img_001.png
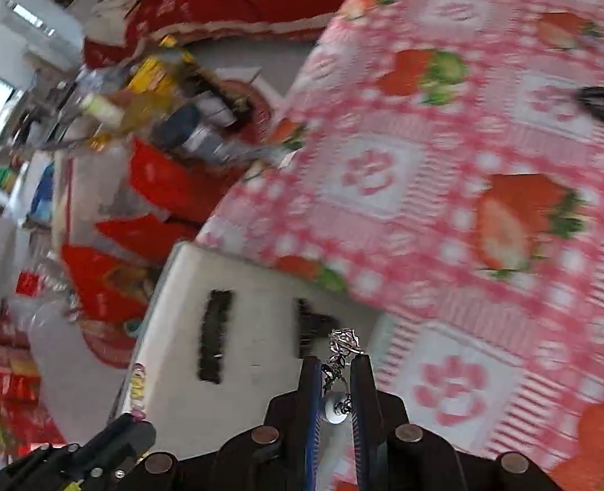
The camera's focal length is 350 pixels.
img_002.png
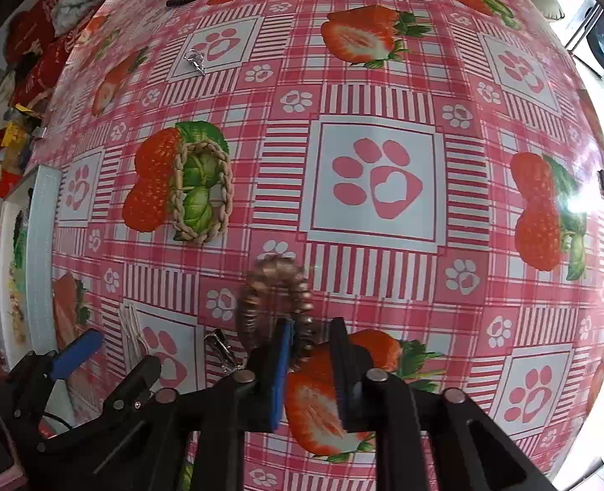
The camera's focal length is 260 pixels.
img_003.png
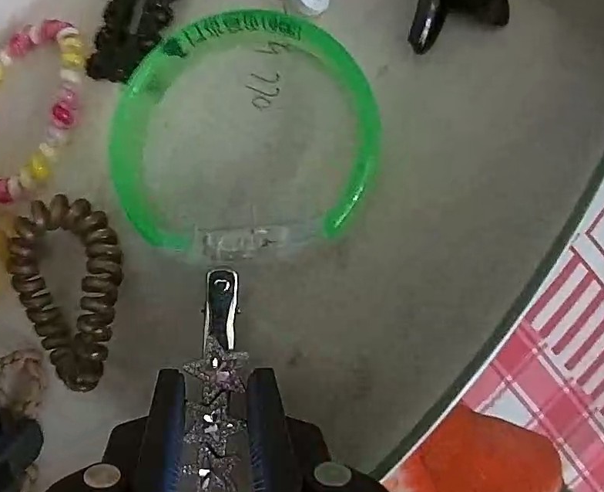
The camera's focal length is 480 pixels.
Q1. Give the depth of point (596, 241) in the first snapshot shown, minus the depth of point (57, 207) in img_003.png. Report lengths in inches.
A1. 1.5

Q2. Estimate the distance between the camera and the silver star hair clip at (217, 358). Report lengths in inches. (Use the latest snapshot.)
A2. 5.0

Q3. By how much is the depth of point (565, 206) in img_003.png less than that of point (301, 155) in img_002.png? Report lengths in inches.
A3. 1.6

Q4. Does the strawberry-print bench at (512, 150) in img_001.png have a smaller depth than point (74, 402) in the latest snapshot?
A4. no

